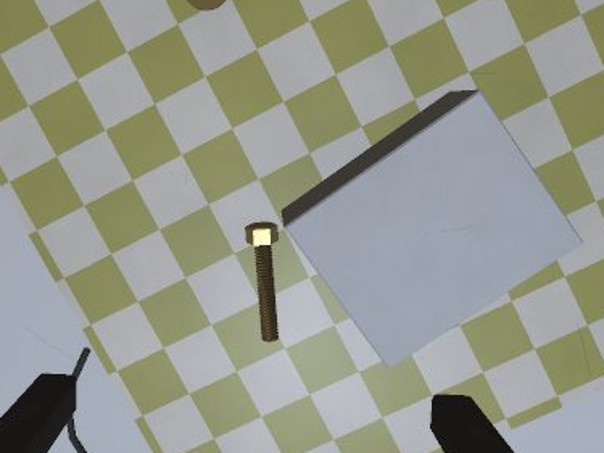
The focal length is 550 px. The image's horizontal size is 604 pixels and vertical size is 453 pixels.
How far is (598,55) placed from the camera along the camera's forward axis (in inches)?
9.57

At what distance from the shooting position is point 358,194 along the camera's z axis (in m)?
0.21

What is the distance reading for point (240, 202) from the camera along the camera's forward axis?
24.6 cm

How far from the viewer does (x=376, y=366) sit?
26.8cm

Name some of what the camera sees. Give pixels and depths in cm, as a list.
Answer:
- bolt (264, 274): 24.5 cm
- box (429, 224): 21.8 cm

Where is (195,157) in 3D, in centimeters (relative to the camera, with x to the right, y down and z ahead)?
(-4.7, -3.1, 24.0)

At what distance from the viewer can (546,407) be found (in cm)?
27.8

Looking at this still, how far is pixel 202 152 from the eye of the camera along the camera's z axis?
0.787 feet

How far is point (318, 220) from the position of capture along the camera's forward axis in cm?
21.4

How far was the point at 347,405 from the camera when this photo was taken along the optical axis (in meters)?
0.27
